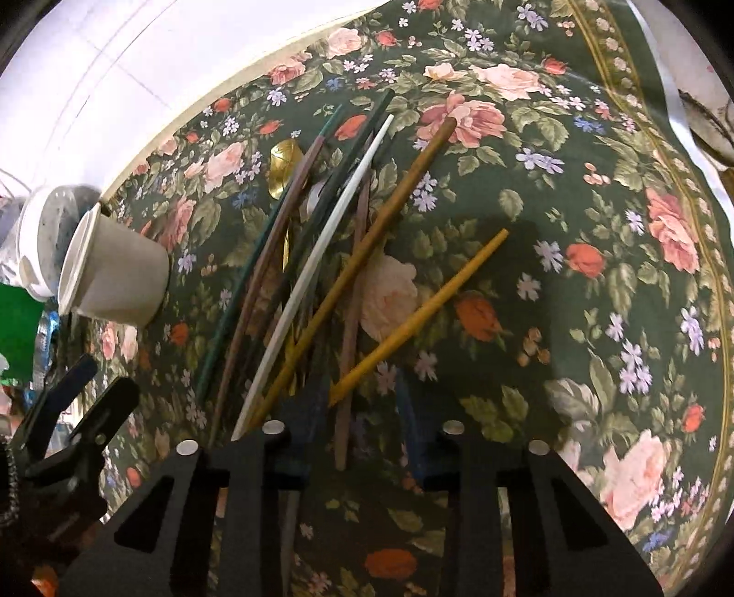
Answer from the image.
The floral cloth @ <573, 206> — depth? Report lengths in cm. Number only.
11.3
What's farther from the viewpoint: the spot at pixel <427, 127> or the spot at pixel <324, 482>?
spot at pixel <427, 127>
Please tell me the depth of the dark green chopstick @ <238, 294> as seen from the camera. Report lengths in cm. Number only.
17.1
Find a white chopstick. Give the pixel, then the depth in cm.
<308, 270>, 14.2 cm
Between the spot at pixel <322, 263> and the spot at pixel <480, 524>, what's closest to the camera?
spot at pixel <480, 524>
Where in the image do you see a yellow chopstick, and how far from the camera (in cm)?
<413, 322>, 12.1 cm
